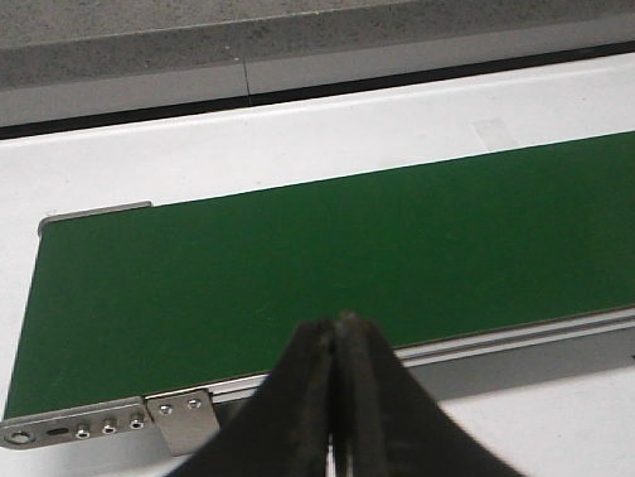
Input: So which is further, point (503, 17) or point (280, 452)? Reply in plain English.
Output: Comparing how far point (503, 17) and point (280, 452) are from the camera, the farther is point (503, 17).
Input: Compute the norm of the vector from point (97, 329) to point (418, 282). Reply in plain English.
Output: Point (97, 329) and point (418, 282) sit about 196 mm from each other.
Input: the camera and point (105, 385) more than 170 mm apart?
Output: yes
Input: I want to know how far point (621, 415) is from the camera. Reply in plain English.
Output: Measured from the camera, point (621, 415) is 388 mm away.
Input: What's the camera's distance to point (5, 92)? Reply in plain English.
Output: Along the camera's viewing axis, point (5, 92) is 586 mm out.
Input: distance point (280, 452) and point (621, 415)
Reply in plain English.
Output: The distance from point (280, 452) to point (621, 415) is 378 mm.
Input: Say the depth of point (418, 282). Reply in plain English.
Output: In this image, the depth of point (418, 282) is roughly 384 mm.
